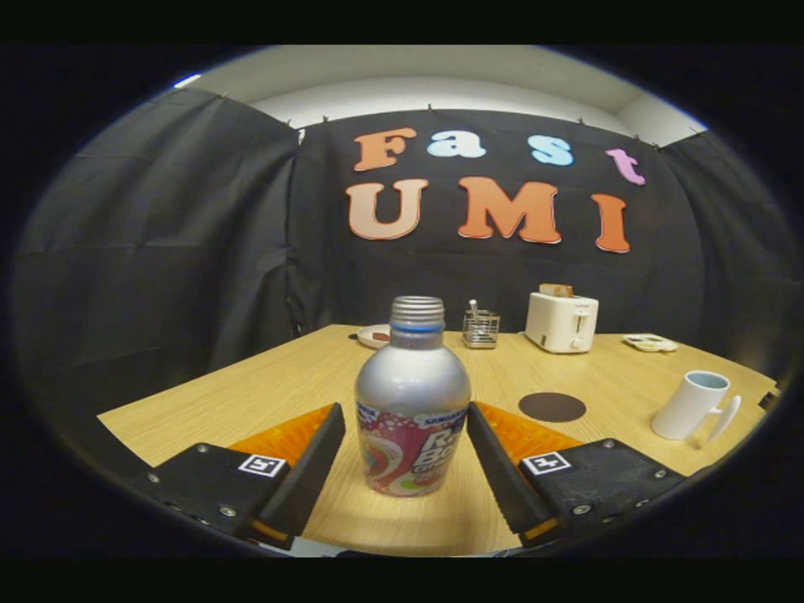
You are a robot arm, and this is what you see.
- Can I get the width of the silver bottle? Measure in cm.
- 6.0 centimetres
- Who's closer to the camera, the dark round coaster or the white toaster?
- The dark round coaster
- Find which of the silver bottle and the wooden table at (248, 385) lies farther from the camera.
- The wooden table
